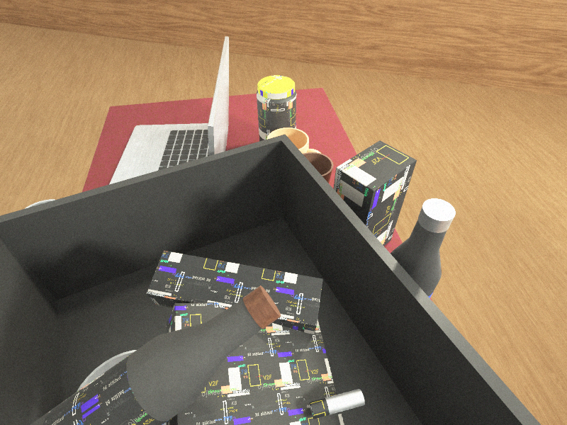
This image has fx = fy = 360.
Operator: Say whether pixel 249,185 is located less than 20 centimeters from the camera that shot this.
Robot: No.
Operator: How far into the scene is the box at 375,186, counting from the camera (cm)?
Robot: 45.3 centimeters.
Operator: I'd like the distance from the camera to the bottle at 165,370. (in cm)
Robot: 26.3 centimeters.
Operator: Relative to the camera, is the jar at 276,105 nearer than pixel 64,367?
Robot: No.
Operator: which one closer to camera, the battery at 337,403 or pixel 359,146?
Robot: The battery at 337,403.
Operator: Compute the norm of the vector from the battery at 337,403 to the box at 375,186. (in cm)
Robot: 25.1 centimeters.
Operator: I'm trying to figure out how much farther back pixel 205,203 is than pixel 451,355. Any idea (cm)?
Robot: 22.1 centimeters.
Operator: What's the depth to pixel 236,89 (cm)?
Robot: 278.8 centimeters.
